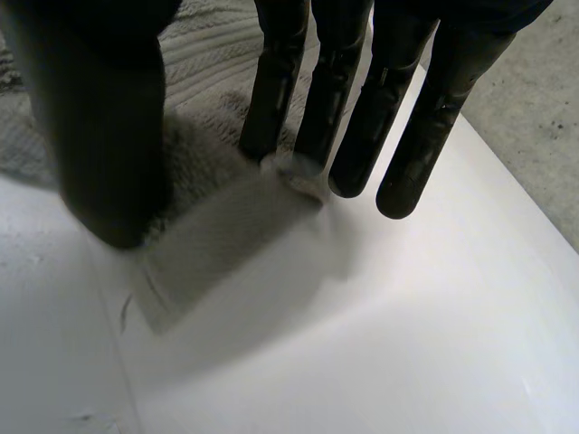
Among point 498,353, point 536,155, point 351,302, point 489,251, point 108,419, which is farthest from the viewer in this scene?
point 536,155

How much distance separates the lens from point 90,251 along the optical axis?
9.8cm

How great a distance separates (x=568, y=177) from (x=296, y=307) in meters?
0.492

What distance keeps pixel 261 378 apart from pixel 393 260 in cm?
9.5

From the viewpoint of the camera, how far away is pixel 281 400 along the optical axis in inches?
4.06

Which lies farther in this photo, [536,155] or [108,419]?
[536,155]

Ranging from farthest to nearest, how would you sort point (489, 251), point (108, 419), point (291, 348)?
point (489, 251)
point (291, 348)
point (108, 419)

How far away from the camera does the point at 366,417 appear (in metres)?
0.116

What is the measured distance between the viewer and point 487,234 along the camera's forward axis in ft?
0.899

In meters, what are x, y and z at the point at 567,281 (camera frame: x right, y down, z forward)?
(0.269, 0.065, 0.337)

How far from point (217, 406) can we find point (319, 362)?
3.9cm

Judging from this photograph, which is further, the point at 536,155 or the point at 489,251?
the point at 536,155

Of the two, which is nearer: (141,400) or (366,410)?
(141,400)

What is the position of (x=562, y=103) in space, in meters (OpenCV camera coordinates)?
(0.352, -0.141, 0.451)

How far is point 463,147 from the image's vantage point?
41.6 cm

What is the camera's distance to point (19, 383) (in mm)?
74

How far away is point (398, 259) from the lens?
6.99 inches

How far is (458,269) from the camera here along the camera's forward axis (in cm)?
20.8

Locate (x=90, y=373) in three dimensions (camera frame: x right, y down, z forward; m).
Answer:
(-0.045, 0.037, 0.082)

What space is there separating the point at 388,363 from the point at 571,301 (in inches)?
10.64

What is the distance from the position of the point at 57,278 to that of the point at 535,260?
359mm

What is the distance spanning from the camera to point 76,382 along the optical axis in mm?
79

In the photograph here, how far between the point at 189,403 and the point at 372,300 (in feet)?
0.283
